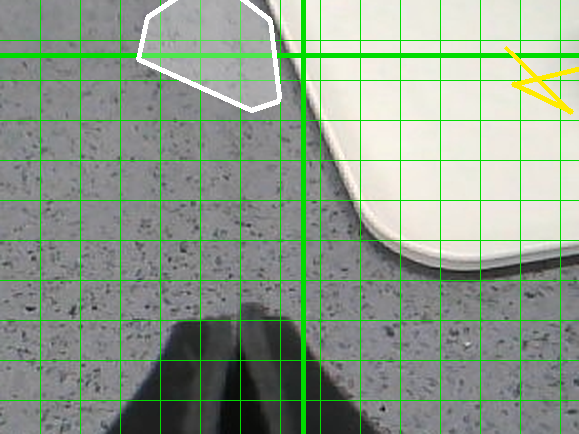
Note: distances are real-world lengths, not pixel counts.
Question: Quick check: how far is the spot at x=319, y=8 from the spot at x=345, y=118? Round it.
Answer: roughly 8cm

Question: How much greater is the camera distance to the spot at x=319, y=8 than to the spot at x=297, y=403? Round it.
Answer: Estimated 32cm.

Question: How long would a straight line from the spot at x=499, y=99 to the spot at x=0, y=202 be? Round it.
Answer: Close to 20cm.

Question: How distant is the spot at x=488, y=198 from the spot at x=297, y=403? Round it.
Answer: Straight line: 25cm.

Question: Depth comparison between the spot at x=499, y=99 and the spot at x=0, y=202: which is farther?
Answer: The spot at x=499, y=99 is more distant.

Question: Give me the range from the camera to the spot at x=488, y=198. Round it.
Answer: About 33cm.

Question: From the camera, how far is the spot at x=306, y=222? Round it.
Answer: That's 32cm.

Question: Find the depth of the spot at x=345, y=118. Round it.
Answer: About 36cm from the camera.

